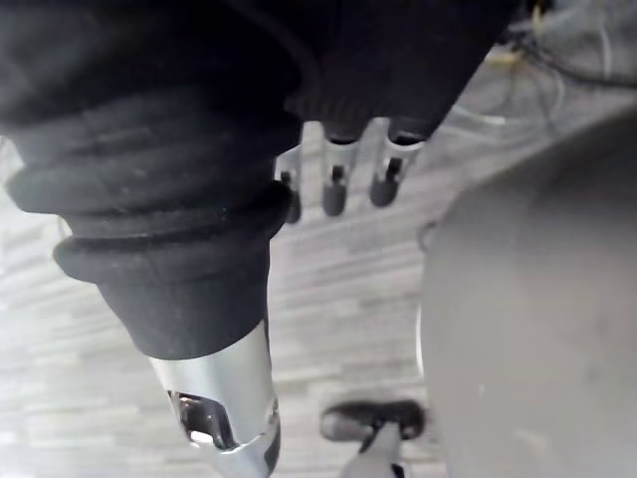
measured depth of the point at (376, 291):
58.0 cm
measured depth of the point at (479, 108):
57.1 cm
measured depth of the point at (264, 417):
8.4 cm
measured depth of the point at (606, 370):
7.1 cm
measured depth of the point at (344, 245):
60.6 cm
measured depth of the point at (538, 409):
8.1 cm
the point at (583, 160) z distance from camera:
8.8 cm
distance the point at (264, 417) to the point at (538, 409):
7.5 cm
